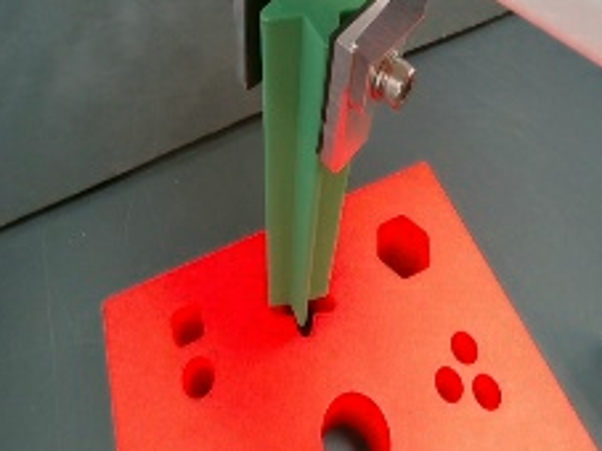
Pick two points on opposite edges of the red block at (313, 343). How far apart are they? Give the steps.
Real size: about 24.5 cm
Endpoints: (107, 343), (531, 343)
Size in pixels = 531 - 107 = 424 px
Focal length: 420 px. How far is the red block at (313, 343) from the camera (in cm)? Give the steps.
Depth = focal length * real size / size in pixels = 420 * 24.5 / 424 = 24.3 cm
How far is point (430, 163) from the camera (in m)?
0.364
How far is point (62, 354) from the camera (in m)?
0.292
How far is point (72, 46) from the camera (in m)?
0.334
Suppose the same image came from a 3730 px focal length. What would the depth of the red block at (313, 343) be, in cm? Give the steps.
Depth = focal length * real size / size in pixels = 3730 * 24.5 / 424 = 215.5 cm
